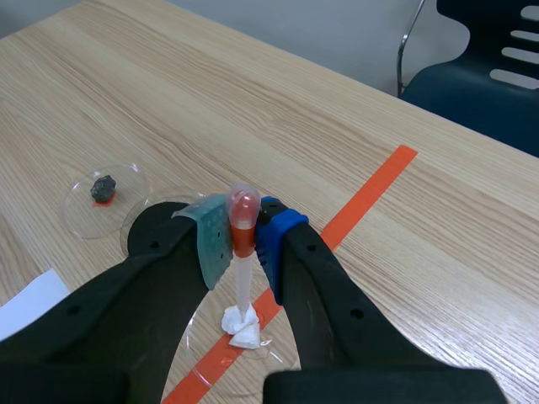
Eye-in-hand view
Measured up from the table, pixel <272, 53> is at 0.0 cm.
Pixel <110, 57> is 0.0 cm above the table.
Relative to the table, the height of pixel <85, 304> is 20.7 cm.
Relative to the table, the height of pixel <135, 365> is 19.3 cm.
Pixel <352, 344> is 20.5 cm above the table.
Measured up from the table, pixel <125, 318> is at 20.2 cm.
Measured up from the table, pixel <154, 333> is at 18.9 cm.
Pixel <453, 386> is 21.5 cm above the table.
